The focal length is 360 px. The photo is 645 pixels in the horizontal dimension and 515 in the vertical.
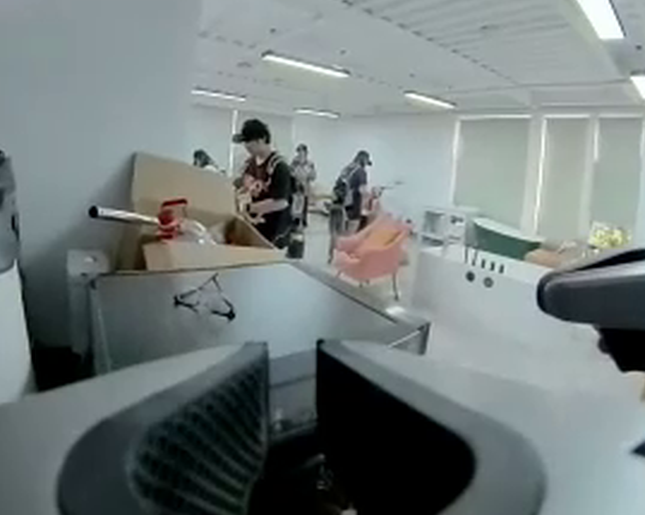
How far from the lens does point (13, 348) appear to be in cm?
51.3

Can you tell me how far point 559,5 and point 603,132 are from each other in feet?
13.455

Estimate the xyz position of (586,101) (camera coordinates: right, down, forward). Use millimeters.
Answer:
(4255, -2240, 4725)

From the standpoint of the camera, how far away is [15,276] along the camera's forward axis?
536mm

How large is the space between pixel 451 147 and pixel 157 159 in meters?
5.713

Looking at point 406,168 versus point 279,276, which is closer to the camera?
point 279,276

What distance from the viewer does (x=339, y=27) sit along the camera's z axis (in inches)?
129.07

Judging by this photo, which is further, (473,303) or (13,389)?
(473,303)

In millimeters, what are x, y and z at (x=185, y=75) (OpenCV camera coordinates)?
(-724, -942, 1655)

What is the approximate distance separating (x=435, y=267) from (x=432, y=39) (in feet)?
8.343

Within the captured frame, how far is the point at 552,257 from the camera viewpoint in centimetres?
432.9

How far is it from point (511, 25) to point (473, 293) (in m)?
2.680

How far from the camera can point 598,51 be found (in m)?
2.594

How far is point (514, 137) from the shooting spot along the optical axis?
18.561ft

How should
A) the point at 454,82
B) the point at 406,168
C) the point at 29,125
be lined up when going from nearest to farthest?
the point at 29,125 < the point at 454,82 < the point at 406,168

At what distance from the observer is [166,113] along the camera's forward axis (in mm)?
1660

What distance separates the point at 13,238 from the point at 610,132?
272.56 inches

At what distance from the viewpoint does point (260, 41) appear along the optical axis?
152.61 inches

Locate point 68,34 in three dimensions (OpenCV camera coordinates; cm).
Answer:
(-115.0, -95.1, 118.8)

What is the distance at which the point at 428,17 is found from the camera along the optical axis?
2887 mm

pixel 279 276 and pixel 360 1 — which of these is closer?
pixel 279 276

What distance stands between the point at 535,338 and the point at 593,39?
2.741 meters

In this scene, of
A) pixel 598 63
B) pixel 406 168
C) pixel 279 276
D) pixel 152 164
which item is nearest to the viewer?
pixel 279 276
